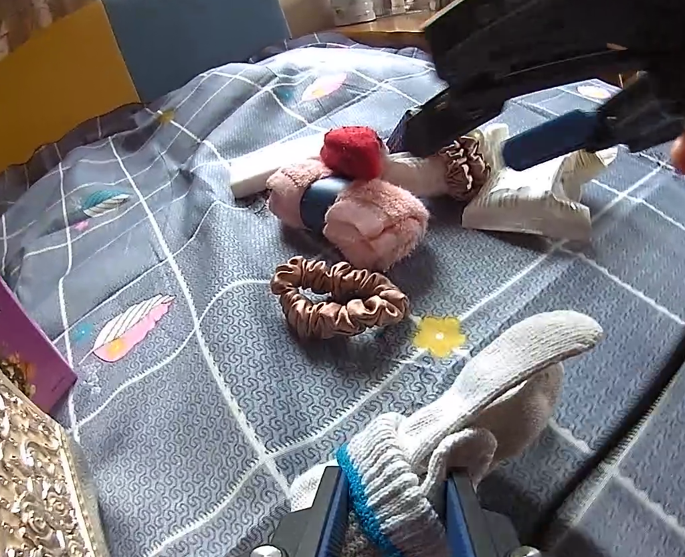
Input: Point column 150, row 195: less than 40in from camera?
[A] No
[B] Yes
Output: B
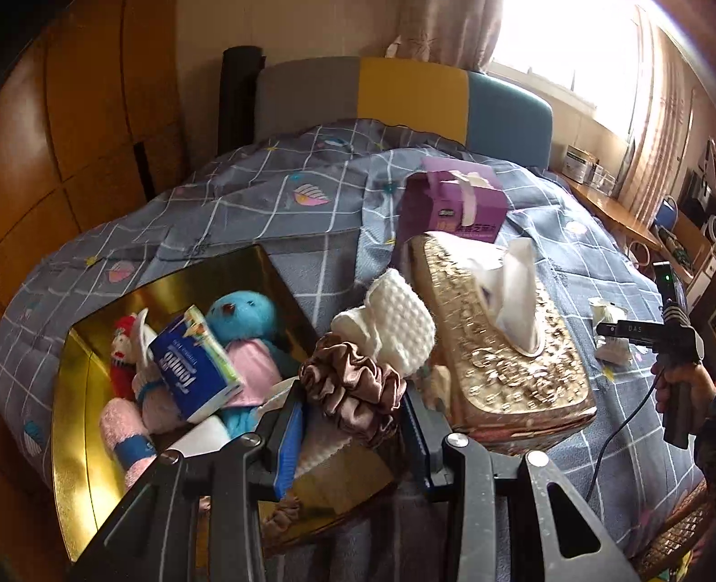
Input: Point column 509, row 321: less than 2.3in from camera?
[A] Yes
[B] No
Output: B
